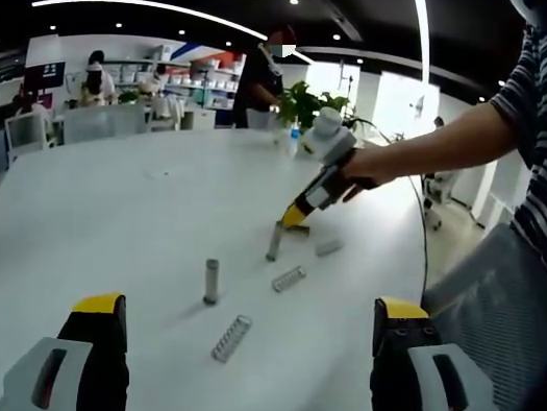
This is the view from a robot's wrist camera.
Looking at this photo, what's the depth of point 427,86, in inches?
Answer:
~136.6 in
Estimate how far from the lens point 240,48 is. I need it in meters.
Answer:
~4.530 m
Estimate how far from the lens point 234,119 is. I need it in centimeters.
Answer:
~154.8 cm
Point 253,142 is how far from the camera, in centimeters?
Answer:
~104.0 cm
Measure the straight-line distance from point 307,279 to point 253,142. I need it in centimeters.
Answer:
~87.6 cm
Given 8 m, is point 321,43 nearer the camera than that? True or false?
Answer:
True
